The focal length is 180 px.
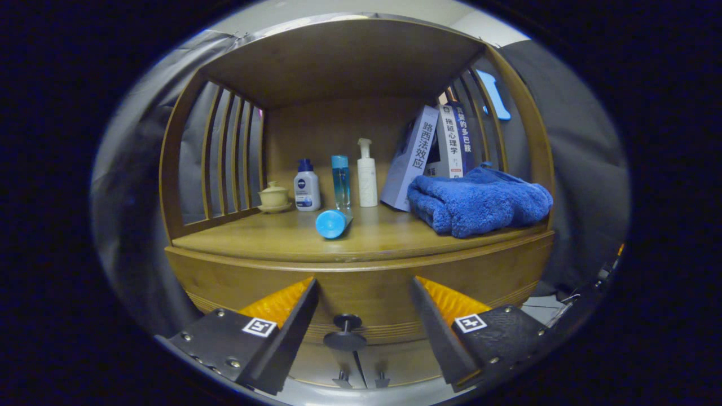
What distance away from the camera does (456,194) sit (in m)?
0.17

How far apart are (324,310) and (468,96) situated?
487 mm

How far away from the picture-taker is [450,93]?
1.154ft

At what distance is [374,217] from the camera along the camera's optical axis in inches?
12.26

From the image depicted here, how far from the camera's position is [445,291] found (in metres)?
0.11

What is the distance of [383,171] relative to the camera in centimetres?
49.0

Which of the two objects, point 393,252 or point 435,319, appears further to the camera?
point 393,252

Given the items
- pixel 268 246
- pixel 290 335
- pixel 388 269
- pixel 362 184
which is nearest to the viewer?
pixel 290 335

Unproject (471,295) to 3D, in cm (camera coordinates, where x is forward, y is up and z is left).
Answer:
(15.0, -10.1, -11.2)

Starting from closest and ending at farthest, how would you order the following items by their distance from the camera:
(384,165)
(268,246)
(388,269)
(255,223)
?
(388,269), (268,246), (255,223), (384,165)

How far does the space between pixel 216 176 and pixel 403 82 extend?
509 millimetres

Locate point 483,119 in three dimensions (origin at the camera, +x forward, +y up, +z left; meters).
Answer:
(0.262, 0.203, -0.231)

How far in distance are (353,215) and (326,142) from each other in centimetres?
28.4

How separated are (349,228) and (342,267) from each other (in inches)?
4.02

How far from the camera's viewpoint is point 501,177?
22.8 cm

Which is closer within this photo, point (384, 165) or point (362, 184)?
point (362, 184)

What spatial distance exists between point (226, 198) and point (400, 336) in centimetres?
40.9

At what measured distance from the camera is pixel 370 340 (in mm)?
151

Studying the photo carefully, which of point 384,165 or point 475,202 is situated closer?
point 475,202

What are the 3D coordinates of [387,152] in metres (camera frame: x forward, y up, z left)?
(0.484, 0.184, -0.062)

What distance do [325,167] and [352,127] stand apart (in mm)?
153

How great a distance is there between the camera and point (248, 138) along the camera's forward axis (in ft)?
1.22

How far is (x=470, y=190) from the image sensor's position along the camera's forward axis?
0.17 m
